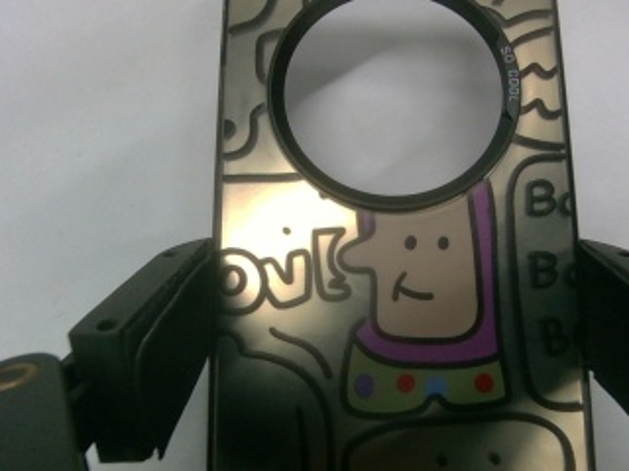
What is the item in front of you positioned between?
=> Your two gripper fingers
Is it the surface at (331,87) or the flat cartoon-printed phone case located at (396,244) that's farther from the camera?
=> surface at (331,87)
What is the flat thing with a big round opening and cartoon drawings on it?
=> It looks like a phone case with a large round camera cutout.
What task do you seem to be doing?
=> You seem to be grasping, or about to grasp, a cartoon-printed phone case, or else releasing it.
